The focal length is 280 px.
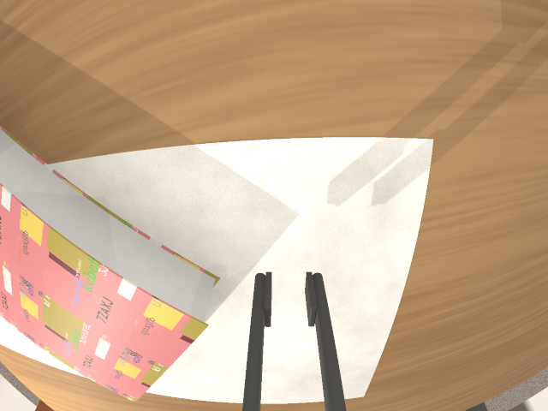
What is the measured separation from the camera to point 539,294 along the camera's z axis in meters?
0.17

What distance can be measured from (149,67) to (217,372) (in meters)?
0.21

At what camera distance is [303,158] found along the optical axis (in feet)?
0.39

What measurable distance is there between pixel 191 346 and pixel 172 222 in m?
0.10

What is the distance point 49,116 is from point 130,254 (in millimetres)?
87

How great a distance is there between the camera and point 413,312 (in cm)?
16.2

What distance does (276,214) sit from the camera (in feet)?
0.43

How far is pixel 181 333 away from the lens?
0.393 ft

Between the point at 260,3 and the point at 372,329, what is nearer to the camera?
the point at 260,3

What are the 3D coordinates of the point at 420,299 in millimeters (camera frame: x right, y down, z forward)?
(95, 61, 157)

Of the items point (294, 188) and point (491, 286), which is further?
point (491, 286)

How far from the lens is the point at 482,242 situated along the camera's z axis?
13.9cm

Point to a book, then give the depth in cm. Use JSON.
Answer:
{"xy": [92, 279], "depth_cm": 10.7}

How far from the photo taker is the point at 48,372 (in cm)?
23.8

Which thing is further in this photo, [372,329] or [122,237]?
[372,329]

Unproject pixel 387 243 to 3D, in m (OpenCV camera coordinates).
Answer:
(0.059, 0.020, 0.137)

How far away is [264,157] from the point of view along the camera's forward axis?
0.12 meters

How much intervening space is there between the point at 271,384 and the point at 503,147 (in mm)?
235
